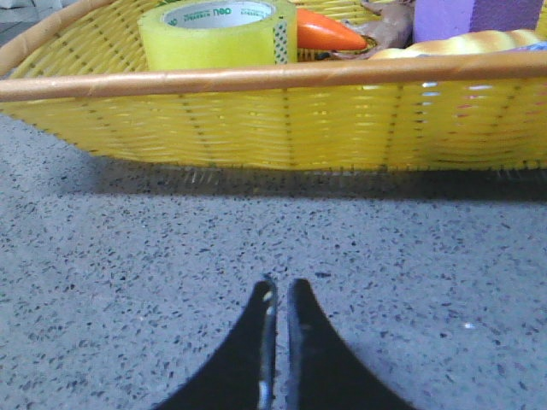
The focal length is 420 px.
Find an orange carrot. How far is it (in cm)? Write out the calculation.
Location: (329, 32)
Edge pixels: (330, 50), (333, 19)
Size in the image = √((333 - 330)² + (50 - 19)²) = 31 px
Real size ≈ 2.4 cm
Distance = focal length × real size / size in the image = 420 × 2.4 / 31 = 32.5 cm
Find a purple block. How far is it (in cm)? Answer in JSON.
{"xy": [470, 15], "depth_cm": 27.5}
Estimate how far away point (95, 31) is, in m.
0.307
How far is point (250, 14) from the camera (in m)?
0.329
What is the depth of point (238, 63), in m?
0.265
